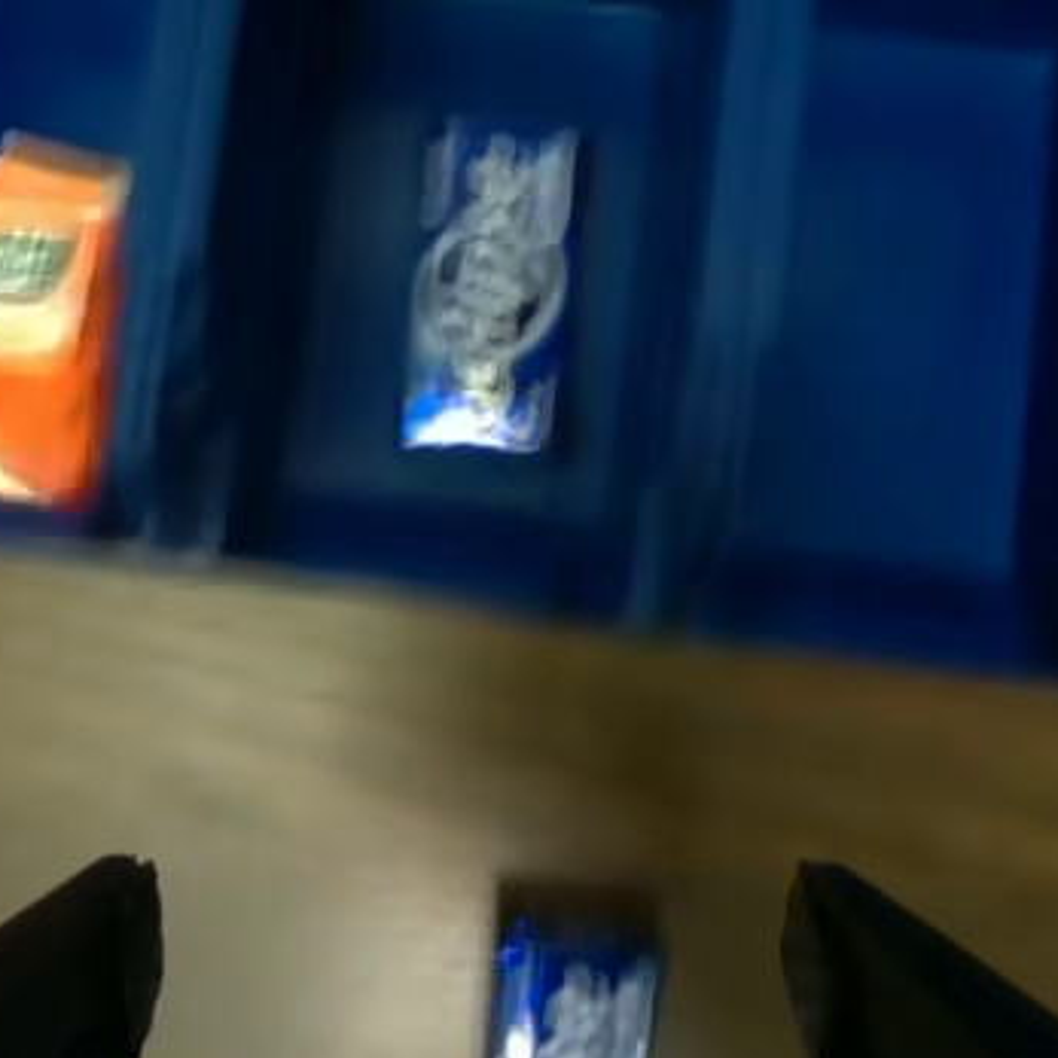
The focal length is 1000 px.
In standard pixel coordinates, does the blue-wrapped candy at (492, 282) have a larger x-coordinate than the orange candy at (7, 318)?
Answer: yes
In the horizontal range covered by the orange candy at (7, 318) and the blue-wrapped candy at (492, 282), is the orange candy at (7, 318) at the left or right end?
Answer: left
